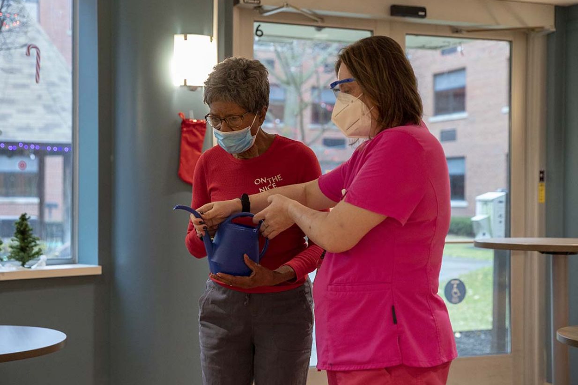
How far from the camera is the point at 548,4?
3.98m

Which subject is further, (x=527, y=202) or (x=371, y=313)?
(x=527, y=202)

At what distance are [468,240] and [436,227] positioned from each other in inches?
112

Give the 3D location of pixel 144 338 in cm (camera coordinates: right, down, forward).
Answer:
(-68, 68, 311)

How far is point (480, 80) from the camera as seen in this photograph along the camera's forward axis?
410 cm

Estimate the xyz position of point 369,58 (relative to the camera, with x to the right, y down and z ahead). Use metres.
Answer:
(0.17, -0.28, 1.38)

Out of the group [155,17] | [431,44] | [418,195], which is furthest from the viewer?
[431,44]

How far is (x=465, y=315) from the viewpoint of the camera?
4054 mm

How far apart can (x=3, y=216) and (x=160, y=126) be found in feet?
2.84

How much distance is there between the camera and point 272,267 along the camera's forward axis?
1.72m

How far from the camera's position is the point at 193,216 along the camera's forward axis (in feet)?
5.52

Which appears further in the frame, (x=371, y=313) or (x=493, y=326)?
(x=493, y=326)

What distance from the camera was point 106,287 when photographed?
320 cm

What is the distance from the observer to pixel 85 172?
3227 millimetres

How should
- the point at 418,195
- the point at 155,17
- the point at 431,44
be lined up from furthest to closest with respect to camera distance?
the point at 431,44 → the point at 155,17 → the point at 418,195

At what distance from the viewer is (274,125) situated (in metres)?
3.67

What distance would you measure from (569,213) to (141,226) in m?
2.60

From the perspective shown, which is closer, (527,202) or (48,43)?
(48,43)

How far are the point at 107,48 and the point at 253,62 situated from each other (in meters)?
1.67

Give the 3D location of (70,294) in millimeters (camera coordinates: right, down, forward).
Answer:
(-1028, 477, 3117)

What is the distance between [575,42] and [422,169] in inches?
128

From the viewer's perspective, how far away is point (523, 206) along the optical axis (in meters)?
4.12

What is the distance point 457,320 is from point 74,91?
256cm
